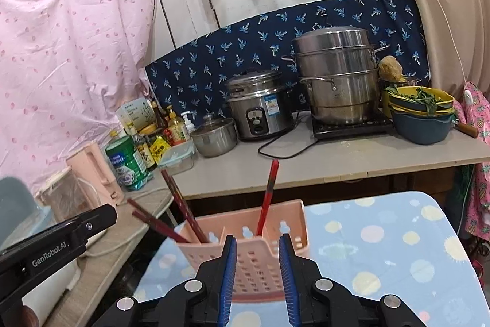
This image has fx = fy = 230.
Do you know how wide the rice cooker is?

My estimate is 228 mm.

How far off is the bright red chopstick at pixel (x=274, y=163) from whoever took this picture?

Its depth is about 290 mm.

